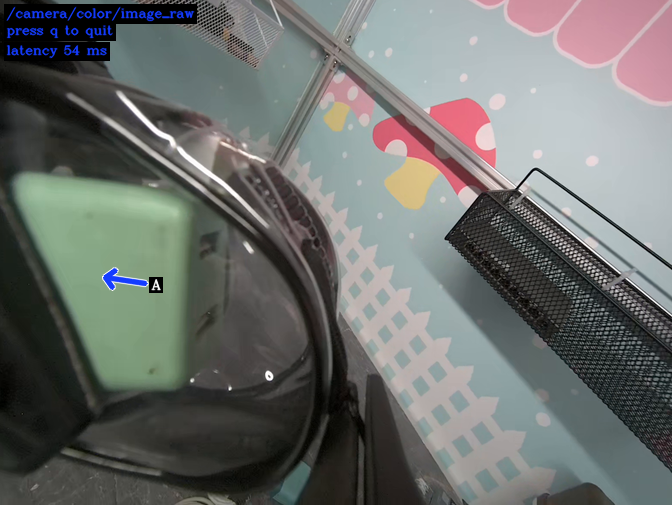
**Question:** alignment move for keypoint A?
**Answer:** left: 0.048m / up: 0.057m

